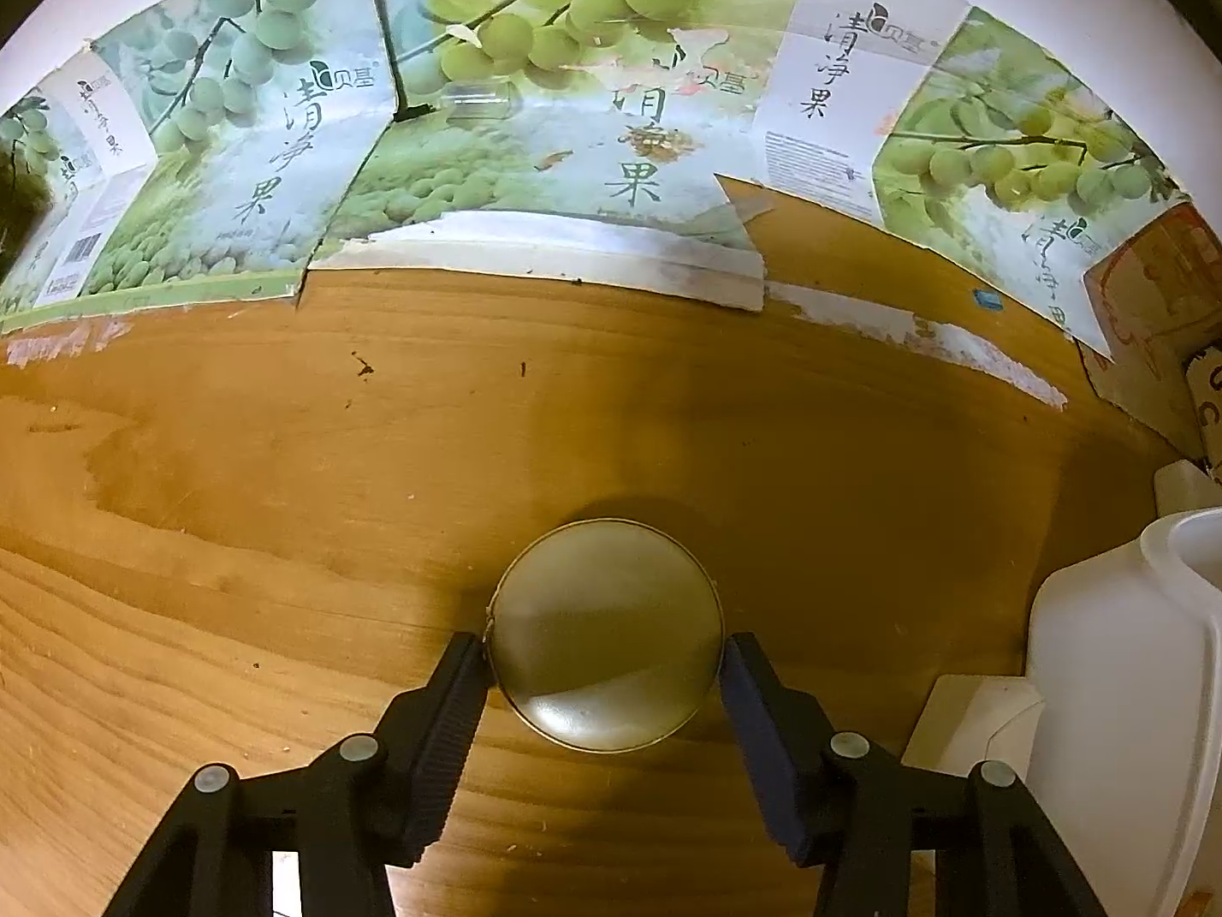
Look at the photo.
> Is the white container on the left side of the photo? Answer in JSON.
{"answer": "no"}
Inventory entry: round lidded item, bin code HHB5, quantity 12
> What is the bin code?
HHB5
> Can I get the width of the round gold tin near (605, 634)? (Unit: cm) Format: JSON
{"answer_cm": 5.2}
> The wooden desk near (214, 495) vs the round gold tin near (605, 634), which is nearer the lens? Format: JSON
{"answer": "round gold tin"}
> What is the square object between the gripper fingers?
It's round, not square.
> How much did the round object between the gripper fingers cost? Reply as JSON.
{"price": null, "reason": "can't tell from the photo"}
